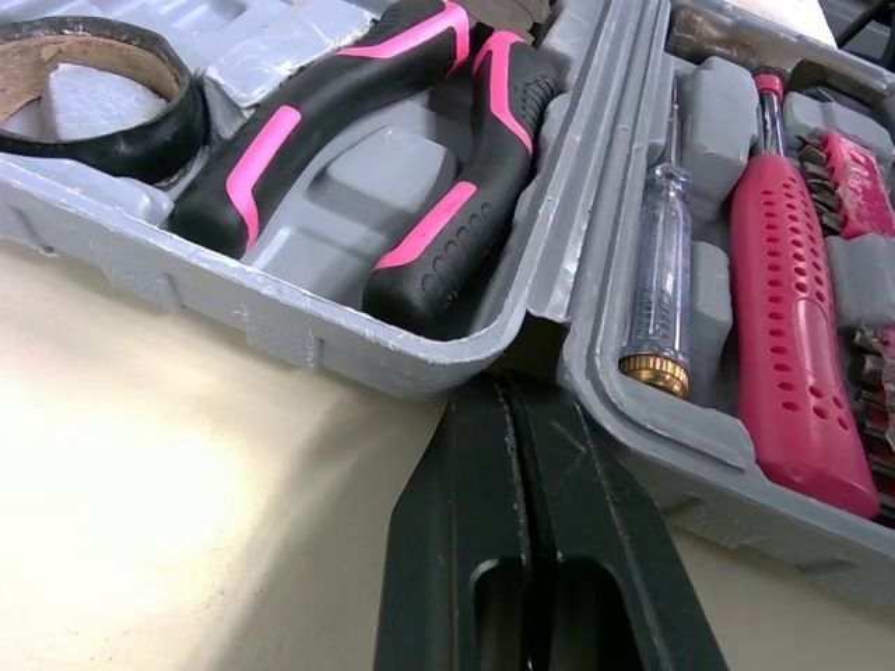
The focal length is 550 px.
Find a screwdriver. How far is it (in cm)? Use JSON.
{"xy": [797, 418], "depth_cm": 9.1}
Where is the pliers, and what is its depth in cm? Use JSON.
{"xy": [421, 41], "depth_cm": 12.6}
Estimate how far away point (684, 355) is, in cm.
9.6
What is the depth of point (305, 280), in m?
0.10
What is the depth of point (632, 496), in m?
0.06
